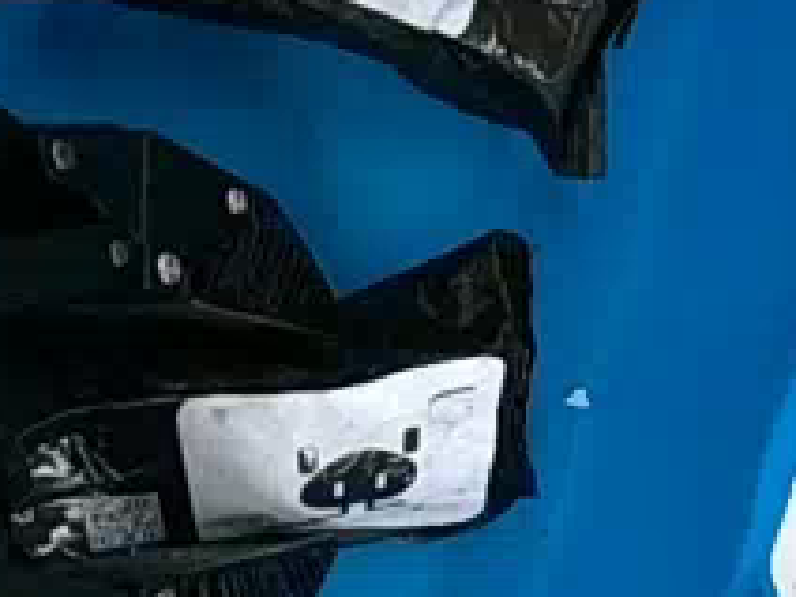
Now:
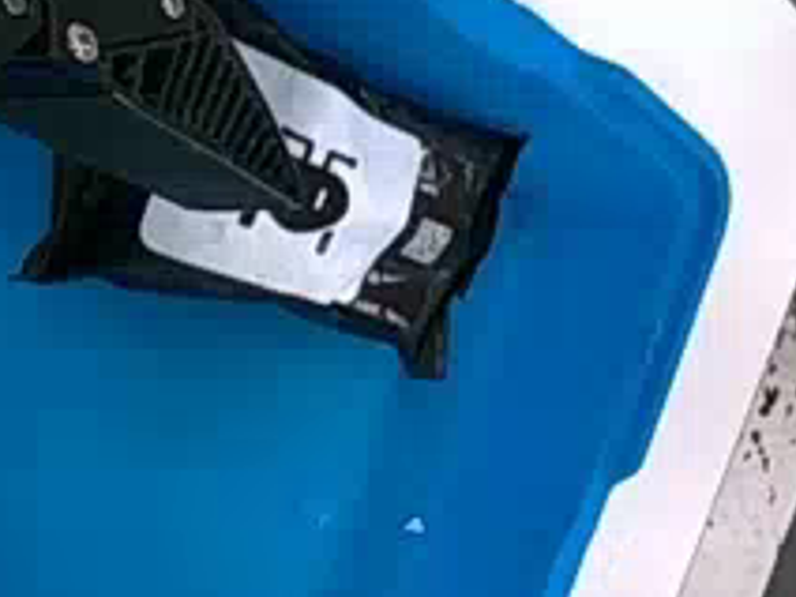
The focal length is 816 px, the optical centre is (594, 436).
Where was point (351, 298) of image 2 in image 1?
[460, 29]
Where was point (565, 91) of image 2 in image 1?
out of view
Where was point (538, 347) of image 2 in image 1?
[734, 134]
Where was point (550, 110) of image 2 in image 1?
out of view
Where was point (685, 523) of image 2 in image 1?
out of view
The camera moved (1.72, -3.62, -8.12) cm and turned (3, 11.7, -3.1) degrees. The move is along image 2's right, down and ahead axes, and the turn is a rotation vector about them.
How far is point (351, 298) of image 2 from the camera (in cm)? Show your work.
In image 1: (460, 29)
Lens distortion: small
With the camera's turn undone = (460, 29) rotated by (-3, -11.7, 3.1) degrees = (309, 50)
Shift in y = 50 − 298 = -248 px
Pixels from centre = 50 − 436 = -386 px
Depth = (focal length × move down − pixels from centre × move ahead) / shift = (816 × (-3.62) − (-386) × (-8.12)) / (-248) = (-2953.92 − 3134.32) / (-248) = -6088.24 / (-248) = 24.5 cm
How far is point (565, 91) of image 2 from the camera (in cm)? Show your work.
In image 1: out of view, so can't triangulate
Estimated depth ≈ 23.7 cm
